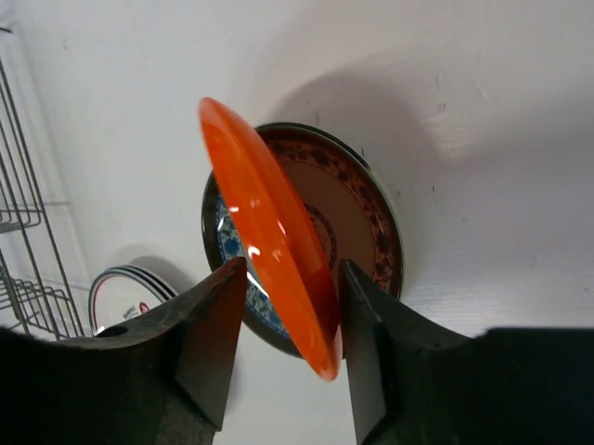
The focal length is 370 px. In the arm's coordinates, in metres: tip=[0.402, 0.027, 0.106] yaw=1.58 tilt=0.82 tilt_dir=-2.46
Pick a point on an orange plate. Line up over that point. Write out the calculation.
Orange plate: at (277, 232)
Going straight down, the gripper lands at: (290, 266)
Offset right in the picture ≈ 0.009 m (measured parallel to the ground, though from here the point appears left of the landing spot)
Offset up in the picture ≈ 0.022 m
Picture right, in the arm's axes = (cos(yaw), sin(yaw)) = (cos(1.58), sin(1.58)) = (-0.009, 1.000)
Picture up, in the arm's axes = (-sin(yaw), cos(yaw)) = (-1.000, -0.009)
Move = offset right × picture right + offset up × picture up = 0.009 × (-0.009, 1.000) + 0.022 × (-1.000, -0.009) = (-0.022, 0.009) m
Goal = tip + move = (0.402, 0.027) + (-0.022, 0.009) = (0.380, 0.036) m
Length of the move = √((-0.022)² + 0.009²) = 0.024 m
Already lined up (within 0.02 m)? 0.024 ≥ 0.02, so no
